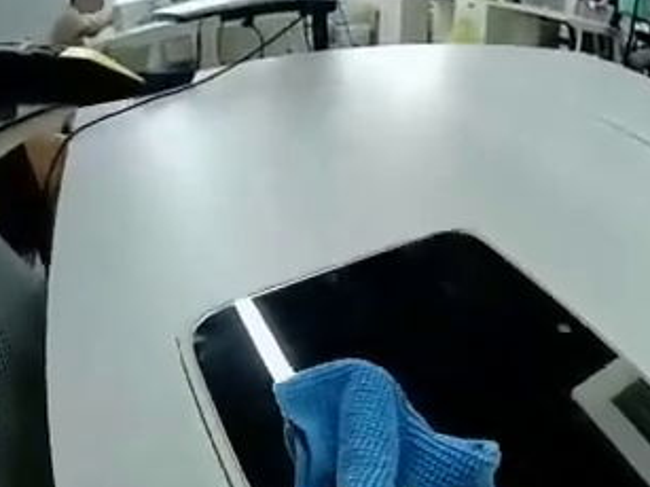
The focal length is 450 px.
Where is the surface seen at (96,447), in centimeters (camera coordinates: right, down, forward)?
(-8.9, 7.5, 14.1)

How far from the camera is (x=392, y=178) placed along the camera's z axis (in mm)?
305

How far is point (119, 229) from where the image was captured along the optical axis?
0.269m

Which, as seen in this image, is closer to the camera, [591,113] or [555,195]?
[555,195]

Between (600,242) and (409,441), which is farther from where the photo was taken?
(600,242)

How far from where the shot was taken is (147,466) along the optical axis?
135 millimetres

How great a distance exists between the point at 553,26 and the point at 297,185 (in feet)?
14.281

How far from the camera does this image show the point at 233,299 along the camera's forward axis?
0.664 feet

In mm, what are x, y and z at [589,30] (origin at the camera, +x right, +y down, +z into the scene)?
(2234, -1942, 3063)

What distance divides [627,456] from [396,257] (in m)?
0.143

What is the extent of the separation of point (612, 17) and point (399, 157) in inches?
170.89

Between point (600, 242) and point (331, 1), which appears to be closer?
point (600, 242)

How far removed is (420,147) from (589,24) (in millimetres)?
3890

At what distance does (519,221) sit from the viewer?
0.842 ft

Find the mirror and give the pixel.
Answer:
[528, 405]

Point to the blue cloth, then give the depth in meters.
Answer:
(367, 452), 0.105 meters

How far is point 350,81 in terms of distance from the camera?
0.541 metres

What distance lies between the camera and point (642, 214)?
0.270 m

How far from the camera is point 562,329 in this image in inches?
6.92
